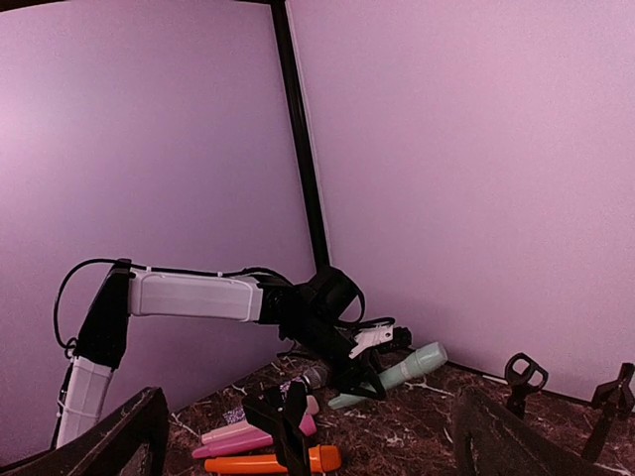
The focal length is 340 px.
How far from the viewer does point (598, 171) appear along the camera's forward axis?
1.259 feet

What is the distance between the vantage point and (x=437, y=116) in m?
0.587

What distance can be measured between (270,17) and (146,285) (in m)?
0.782

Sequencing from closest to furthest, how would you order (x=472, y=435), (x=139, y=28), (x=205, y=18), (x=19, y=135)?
(x=472, y=435) → (x=19, y=135) → (x=139, y=28) → (x=205, y=18)

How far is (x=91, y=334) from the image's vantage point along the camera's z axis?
0.343 metres

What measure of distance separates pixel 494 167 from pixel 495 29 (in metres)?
0.245

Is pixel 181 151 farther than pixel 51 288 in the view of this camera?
Yes

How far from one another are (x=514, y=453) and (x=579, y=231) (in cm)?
54.7

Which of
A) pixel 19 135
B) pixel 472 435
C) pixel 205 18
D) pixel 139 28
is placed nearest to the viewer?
pixel 472 435

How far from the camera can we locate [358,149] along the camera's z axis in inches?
30.09

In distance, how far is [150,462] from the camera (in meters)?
0.079

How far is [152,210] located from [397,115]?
0.546 meters

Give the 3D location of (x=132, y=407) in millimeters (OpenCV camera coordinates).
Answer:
(-48, 46, 77)

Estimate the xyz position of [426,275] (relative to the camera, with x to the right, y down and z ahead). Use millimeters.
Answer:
(257, 79, 709)

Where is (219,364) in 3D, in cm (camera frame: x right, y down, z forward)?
(-22.0, 31.1, 78.7)

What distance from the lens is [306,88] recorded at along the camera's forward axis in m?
0.834

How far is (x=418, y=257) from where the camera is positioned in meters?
0.716

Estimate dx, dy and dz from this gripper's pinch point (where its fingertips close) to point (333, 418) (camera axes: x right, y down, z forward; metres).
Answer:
(0.049, 0.295, 0.499)

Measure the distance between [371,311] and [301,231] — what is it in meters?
0.288

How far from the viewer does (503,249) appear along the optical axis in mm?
554

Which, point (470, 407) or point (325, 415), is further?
point (325, 415)

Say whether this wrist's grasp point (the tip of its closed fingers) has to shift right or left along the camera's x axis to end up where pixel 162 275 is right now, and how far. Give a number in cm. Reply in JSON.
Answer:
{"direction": "left", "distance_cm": 18.2}

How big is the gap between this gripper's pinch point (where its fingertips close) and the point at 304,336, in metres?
0.412

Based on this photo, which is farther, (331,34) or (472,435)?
(331,34)

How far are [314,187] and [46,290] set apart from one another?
69.1cm

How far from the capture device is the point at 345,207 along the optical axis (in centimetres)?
84.8

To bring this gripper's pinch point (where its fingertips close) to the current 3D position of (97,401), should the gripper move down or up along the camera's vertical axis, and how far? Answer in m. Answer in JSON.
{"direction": "down", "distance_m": 0.161}
